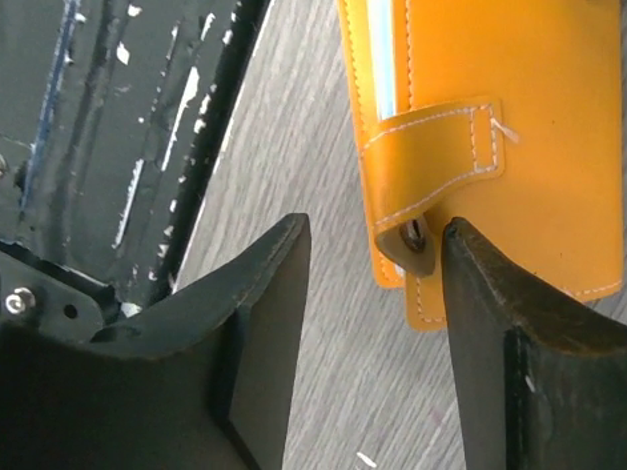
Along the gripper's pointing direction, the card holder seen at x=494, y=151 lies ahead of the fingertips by 0.6 inches.
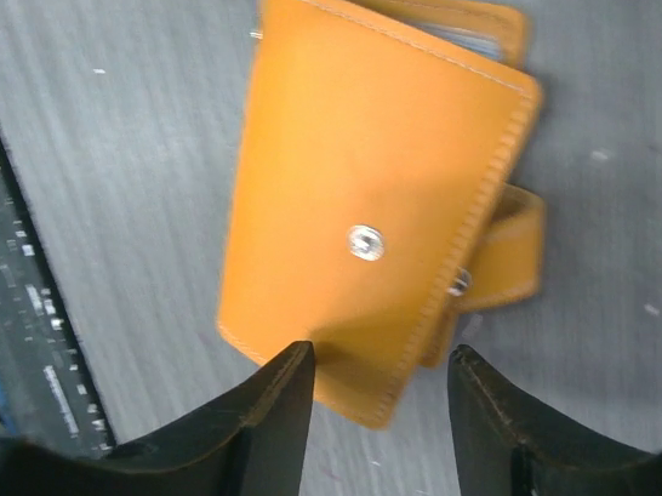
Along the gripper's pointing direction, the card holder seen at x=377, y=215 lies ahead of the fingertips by 0.7 inches.
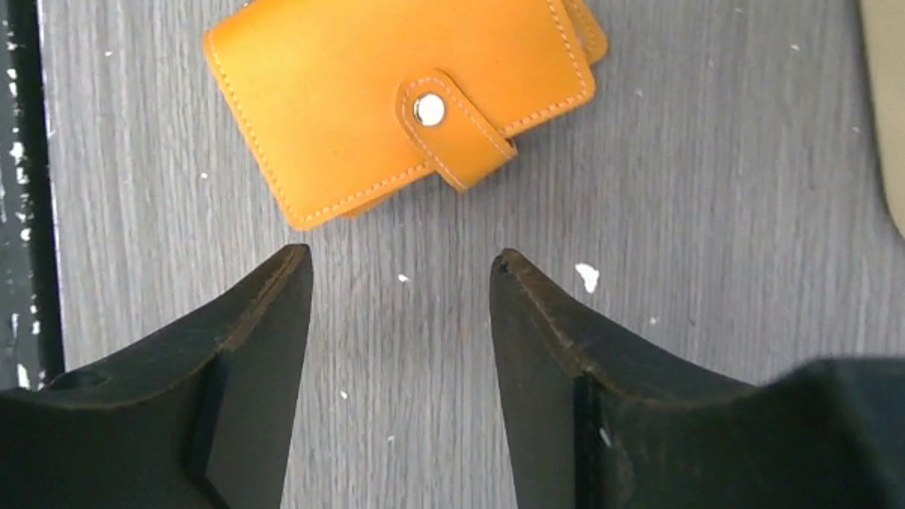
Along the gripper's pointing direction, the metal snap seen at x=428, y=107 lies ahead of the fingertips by 2.3 inches.
